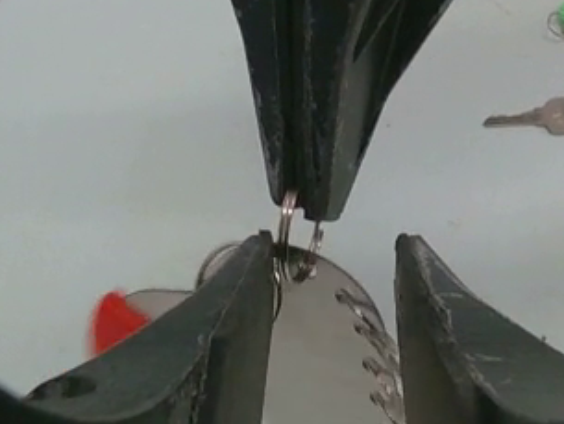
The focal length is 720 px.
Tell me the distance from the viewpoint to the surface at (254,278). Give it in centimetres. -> ~12.1 centimetres
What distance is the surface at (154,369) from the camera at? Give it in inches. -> ~3.3 inches
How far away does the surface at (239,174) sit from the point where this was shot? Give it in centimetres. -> ~41.9 centimetres
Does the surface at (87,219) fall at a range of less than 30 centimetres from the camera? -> no
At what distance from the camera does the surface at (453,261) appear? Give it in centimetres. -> ~34.9 centimetres
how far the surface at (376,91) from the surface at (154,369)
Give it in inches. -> ~3.2 inches
